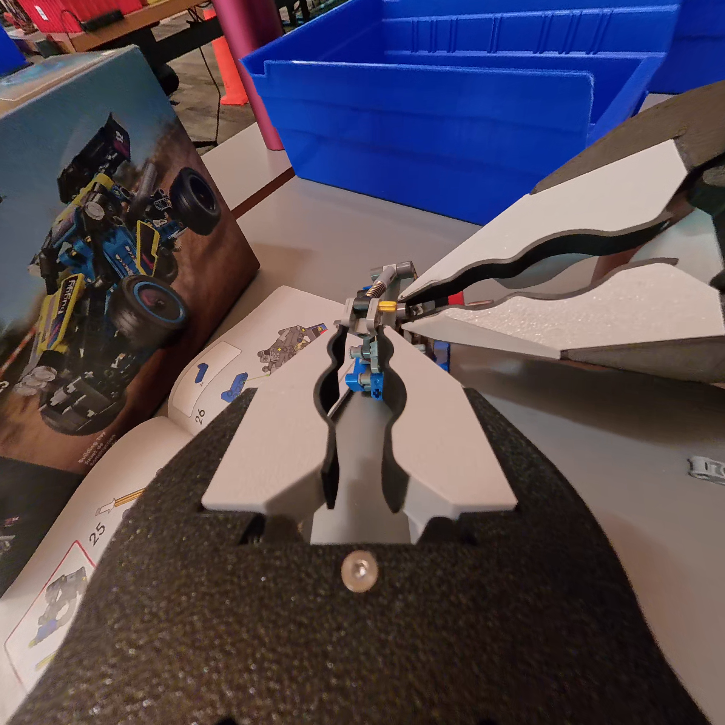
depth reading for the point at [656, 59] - 24.9 cm.
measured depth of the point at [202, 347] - 23.1 cm.
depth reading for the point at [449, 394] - 9.4 cm.
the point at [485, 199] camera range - 23.4 cm.
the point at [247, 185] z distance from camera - 35.7 cm.
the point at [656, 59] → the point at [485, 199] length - 19.0 cm.
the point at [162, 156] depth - 17.2 cm.
